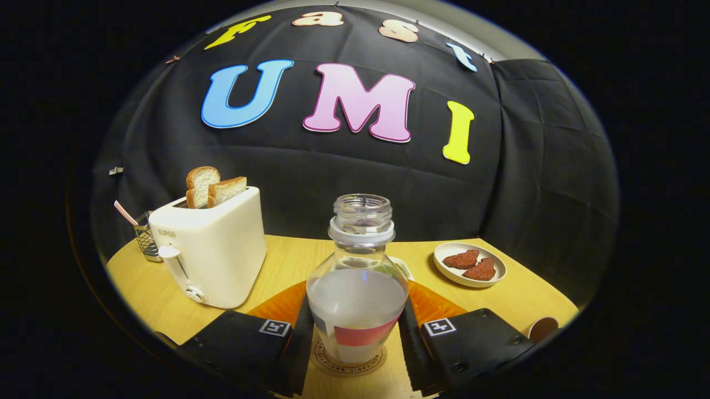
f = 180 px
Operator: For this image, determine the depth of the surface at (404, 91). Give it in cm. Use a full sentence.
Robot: Along the camera's viewing axis, the surface at (404, 91) is 50.3 cm out.
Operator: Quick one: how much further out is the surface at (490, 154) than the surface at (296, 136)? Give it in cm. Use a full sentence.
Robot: Measured from the camera, the surface at (490, 154) sits behind the surface at (296, 136) by 21.8 cm.
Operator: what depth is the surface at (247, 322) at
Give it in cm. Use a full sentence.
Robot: The distance from the camera to the surface at (247, 322) is 5.8 cm.
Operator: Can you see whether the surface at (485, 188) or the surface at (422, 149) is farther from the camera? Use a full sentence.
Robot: Of the surface at (485, 188) and the surface at (422, 149), the more remote from the camera is the surface at (485, 188).
